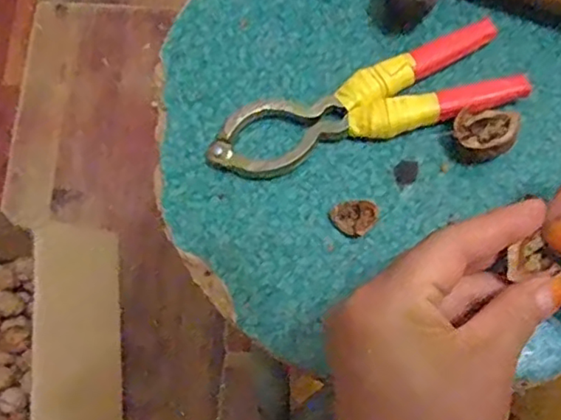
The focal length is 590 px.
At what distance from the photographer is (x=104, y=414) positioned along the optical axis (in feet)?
1.876

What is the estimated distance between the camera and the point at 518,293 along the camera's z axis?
0.734ft

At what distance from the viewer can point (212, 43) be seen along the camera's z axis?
1.102 ft

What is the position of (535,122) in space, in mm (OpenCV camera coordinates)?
(136, -47, 308)

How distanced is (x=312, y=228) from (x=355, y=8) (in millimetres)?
131

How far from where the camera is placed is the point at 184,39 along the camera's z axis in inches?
13.27

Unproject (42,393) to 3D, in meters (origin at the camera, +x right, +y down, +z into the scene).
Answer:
(-0.209, 0.163, 0.537)

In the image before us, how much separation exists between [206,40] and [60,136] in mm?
569

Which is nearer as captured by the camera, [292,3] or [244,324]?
[244,324]

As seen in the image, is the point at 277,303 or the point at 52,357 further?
the point at 52,357

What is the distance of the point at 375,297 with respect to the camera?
0.206 metres

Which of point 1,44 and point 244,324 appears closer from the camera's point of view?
point 244,324

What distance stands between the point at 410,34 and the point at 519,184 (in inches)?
4.04

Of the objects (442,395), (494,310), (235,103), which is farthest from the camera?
(235,103)

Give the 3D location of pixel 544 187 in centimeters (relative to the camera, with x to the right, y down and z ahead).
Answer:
(13.6, -1.2, 29.4)

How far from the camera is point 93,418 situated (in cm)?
56.0

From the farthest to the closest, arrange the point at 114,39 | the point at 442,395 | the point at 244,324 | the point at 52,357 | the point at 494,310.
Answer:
the point at 114,39, the point at 52,357, the point at 244,324, the point at 494,310, the point at 442,395

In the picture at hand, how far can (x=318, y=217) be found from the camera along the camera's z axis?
0.979 ft

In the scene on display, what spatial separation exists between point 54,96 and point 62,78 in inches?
1.13

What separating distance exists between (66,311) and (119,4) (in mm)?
510

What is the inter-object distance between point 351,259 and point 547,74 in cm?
15.1

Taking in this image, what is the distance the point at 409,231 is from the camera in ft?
0.960

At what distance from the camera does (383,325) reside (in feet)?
0.646
